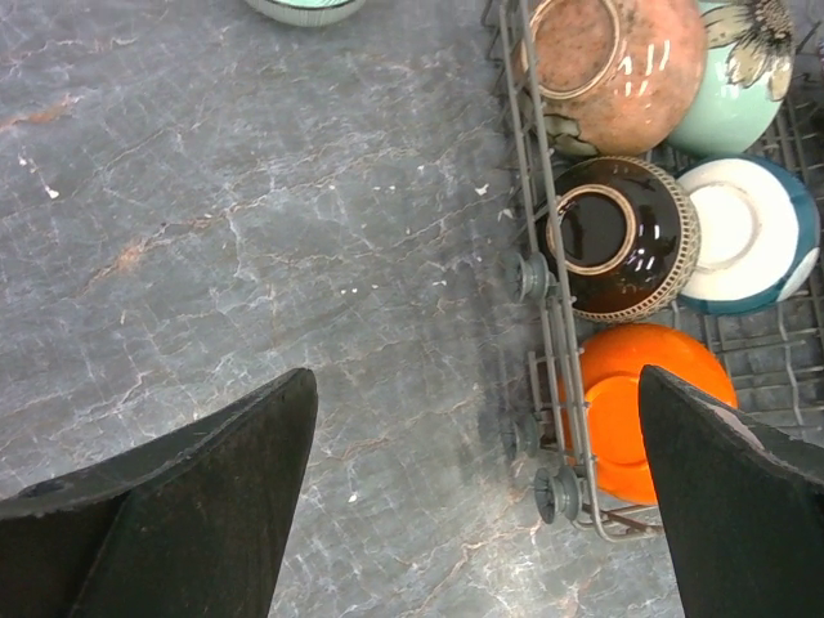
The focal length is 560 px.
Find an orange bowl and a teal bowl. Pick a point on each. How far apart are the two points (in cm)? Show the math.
Orange bowl: pixel (631, 346), depth ≈ 33.4 cm
Teal bowl: pixel (752, 200), depth ≈ 34.0 cm
Offset across the image ≈ 11.8 cm
Depth offset = 34.0 - 33.4 = 0.6 cm
Straight-line distance = √(offset across the image² + depth offset²) = √(11.8² + 0.6²) = 11.8 cm
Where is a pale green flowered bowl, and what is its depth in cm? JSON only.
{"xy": [748, 25], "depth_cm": 34.2}
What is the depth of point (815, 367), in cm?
45.8
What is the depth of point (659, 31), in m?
0.320
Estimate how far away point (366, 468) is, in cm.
35.2
